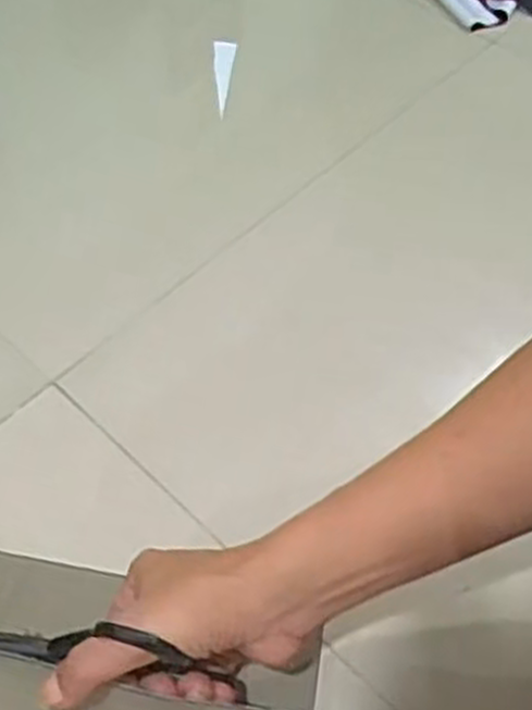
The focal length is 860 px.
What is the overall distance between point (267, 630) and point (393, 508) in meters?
0.09

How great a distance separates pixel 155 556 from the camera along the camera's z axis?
513mm

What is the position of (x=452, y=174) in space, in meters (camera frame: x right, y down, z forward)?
(0.171, -0.167, 0.785)

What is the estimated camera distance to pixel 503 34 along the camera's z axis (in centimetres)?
91.1

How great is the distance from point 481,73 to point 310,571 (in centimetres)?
58.7

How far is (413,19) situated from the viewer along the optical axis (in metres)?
0.94

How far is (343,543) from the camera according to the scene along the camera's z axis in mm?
454

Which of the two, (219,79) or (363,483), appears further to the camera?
(219,79)

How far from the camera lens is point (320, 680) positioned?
539mm

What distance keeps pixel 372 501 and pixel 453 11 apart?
67.5 centimetres

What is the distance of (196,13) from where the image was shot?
1.47m

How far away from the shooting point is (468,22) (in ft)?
3.03

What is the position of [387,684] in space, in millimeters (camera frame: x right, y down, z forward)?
(72, 196, 542)

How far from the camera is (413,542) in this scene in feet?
1.49

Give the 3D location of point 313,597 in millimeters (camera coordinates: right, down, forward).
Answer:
(24, 124, 458)

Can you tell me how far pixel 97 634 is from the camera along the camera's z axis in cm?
46.7

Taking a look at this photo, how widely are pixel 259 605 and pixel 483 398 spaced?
15.6 centimetres

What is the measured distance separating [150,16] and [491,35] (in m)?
0.76

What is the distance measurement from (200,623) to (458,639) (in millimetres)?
190
